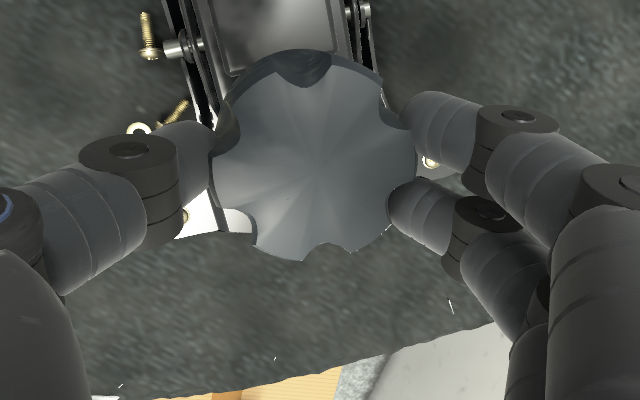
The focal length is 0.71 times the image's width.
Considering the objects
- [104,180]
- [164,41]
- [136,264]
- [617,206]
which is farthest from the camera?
[136,264]

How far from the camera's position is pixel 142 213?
0.113 metres

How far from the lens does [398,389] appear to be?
37.98 inches

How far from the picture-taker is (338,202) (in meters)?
0.143

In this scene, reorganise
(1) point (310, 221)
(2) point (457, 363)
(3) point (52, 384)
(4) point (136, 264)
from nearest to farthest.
(3) point (52, 384), (1) point (310, 221), (4) point (136, 264), (2) point (457, 363)

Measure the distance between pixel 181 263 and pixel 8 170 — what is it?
106 millimetres

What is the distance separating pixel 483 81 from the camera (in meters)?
0.267

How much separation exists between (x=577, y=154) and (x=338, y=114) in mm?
62

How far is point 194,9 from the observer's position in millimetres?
206

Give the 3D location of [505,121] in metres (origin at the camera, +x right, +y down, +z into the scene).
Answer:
(0.049, -0.021, 0.120)

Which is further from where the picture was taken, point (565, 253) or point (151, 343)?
point (151, 343)

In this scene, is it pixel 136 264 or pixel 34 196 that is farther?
pixel 136 264

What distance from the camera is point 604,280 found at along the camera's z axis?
0.066m

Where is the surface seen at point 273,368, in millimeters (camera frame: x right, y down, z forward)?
(-30, 107, 292)

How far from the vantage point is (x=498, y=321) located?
12.0 cm

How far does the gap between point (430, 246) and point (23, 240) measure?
11.2 centimetres

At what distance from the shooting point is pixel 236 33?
0.673ft

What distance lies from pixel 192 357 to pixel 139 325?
0.038 metres

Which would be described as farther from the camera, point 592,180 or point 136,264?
point 136,264

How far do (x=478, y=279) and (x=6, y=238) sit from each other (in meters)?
0.111

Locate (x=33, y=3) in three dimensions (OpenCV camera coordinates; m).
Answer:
(-0.141, -0.097, 0.226)

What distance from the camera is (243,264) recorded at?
28.4cm

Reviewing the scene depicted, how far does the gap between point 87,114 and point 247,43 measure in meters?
0.104
